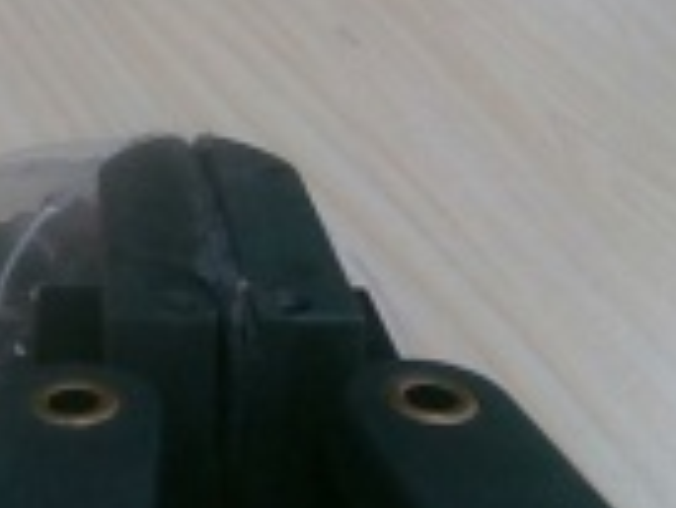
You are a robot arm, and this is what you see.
| table position in the image | (569, 56) |
| point-to-point distance the spot at pixel (594, 372)–the spot at pixel (298, 101) | 101 millimetres. |
